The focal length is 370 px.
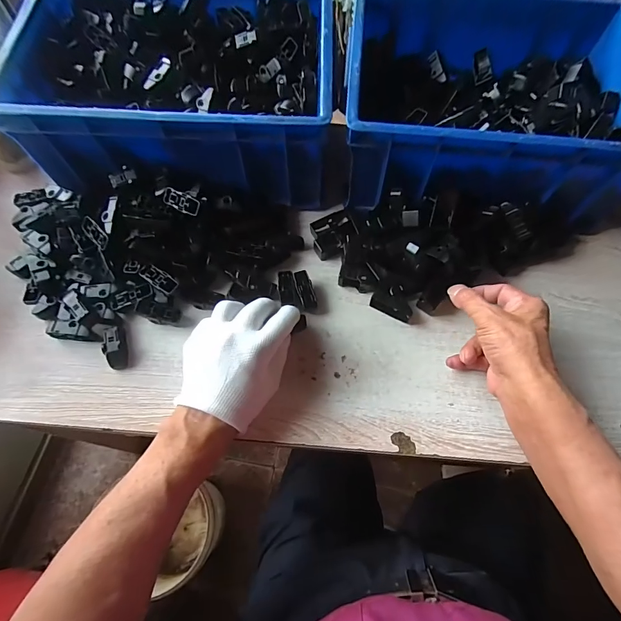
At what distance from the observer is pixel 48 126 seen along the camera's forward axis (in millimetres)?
401

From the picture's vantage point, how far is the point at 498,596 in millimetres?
325

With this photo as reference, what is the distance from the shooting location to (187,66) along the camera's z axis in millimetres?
505

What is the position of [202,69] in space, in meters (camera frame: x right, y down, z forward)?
(-0.136, -0.304, 0.517)

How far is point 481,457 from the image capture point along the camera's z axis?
1.136 feet

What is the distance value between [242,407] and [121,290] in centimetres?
20.7

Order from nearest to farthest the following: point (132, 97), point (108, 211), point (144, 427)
point (144, 427) < point (108, 211) < point (132, 97)

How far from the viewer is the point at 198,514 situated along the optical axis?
92.8cm

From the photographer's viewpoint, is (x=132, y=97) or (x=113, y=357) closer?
(x=113, y=357)

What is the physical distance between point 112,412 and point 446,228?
0.400 m

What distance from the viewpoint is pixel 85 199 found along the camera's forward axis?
0.421 meters

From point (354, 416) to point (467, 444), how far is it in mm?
118

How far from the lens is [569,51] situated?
51.4 centimetres

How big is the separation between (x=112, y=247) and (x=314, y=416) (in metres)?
0.281

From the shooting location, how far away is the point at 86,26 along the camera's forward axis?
49.1cm

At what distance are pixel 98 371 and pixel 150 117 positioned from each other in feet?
0.850

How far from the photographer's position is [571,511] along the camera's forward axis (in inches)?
10.54

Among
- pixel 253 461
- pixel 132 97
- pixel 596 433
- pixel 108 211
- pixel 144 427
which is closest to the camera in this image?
pixel 596 433

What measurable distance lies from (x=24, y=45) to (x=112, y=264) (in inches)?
10.05

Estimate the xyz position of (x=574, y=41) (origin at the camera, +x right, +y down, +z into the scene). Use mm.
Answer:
(351, -350, 504)

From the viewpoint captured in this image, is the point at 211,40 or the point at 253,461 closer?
the point at 211,40

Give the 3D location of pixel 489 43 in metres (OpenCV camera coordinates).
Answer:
(0.241, -0.349, 0.514)
